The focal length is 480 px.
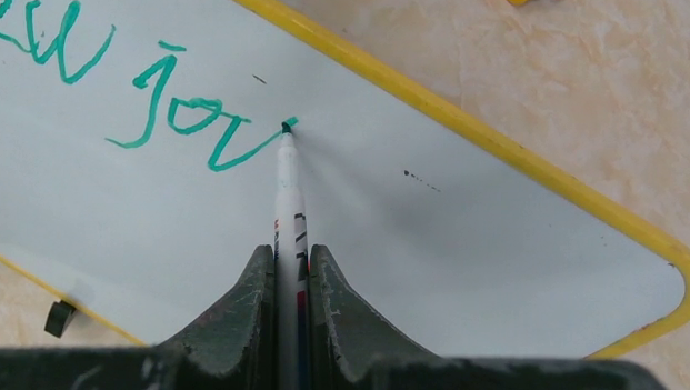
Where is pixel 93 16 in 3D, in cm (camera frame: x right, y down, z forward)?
(-9.6, -6.9, 17.6)

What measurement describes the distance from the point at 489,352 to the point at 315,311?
0.15 metres

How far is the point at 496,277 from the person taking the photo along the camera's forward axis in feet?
0.63

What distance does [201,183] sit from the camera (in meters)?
0.21

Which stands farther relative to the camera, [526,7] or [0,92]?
[526,7]

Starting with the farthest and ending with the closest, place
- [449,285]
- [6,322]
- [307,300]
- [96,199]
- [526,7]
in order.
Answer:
[526,7] > [6,322] > [96,199] > [449,285] > [307,300]

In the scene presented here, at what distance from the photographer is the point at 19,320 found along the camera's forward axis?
0.35 metres

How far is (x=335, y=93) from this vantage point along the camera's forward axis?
165 mm

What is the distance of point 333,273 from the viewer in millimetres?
111

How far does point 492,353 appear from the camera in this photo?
0.22m

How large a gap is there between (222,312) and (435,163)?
10.3 centimetres

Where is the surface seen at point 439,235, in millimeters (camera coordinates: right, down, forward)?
(36, 15, 189)

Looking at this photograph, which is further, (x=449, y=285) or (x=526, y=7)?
(x=526, y=7)

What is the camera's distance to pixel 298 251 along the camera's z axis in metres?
0.13

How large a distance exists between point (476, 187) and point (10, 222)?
28.7 cm

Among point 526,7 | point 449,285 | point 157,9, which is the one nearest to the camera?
point 157,9

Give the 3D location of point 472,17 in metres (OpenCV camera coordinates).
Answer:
(0.107, -0.150, 0.411)

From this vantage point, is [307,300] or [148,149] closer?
[307,300]

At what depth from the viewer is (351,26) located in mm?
397

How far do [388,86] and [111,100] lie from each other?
0.12 metres

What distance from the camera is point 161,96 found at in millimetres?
190

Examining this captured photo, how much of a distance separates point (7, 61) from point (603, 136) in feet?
1.41

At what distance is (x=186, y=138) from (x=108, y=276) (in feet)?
0.48
